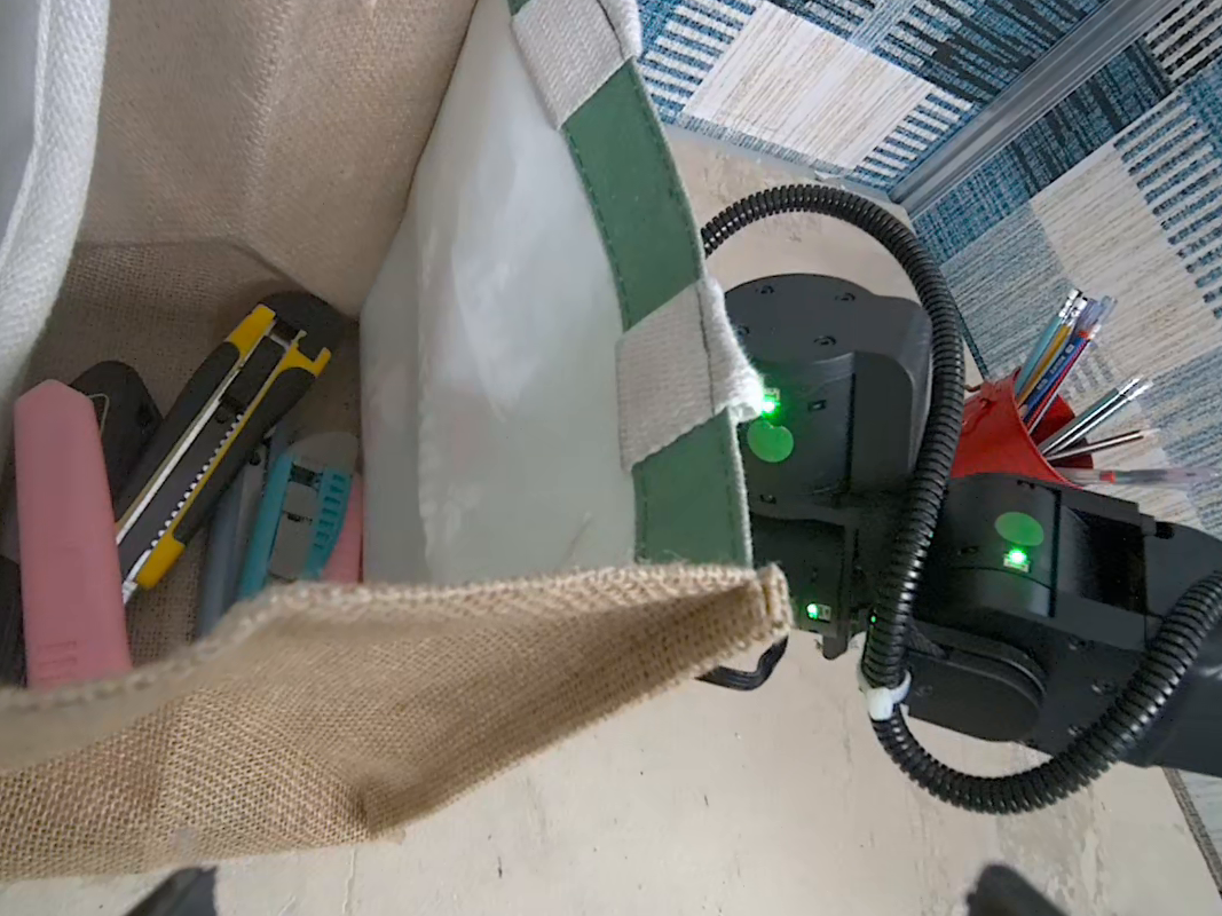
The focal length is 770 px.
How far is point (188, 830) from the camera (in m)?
0.259
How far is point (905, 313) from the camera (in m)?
0.249
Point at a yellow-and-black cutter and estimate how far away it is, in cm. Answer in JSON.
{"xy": [263, 366], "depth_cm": 33.6}
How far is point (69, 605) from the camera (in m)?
0.263
